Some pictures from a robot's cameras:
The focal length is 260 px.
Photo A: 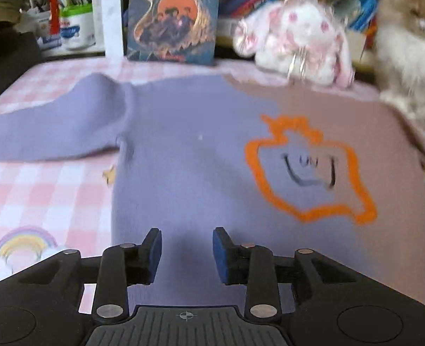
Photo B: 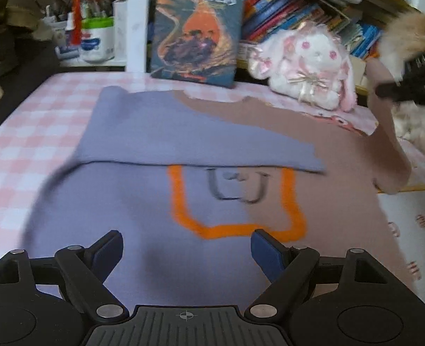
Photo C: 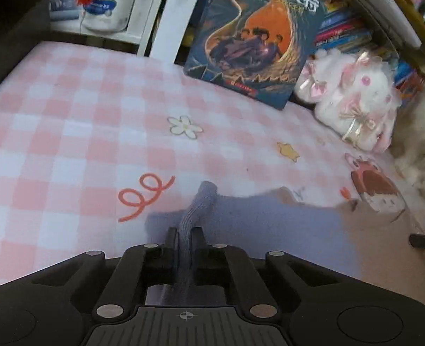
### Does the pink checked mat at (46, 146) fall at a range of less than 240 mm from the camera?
Yes.

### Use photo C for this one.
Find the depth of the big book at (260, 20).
Approximately 323 mm.

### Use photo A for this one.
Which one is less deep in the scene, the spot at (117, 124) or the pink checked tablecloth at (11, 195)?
The pink checked tablecloth at (11, 195) sits closer.

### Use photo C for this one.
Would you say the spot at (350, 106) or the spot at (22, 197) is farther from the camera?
That's the spot at (350, 106).

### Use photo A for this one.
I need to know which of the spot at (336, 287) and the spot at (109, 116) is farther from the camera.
It would be the spot at (109, 116).

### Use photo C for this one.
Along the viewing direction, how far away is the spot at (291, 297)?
72 mm from the camera.

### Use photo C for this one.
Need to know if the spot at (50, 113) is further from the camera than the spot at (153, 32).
No.

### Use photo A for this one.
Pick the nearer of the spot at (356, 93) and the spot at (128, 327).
The spot at (128, 327) is closer to the camera.

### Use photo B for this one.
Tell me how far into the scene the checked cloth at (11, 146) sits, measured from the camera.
Around 272 mm.

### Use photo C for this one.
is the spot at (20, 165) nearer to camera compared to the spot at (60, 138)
Yes.

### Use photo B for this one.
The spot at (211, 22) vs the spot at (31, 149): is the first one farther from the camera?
Yes.

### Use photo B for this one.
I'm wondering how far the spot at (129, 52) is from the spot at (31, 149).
It's about 305 mm.

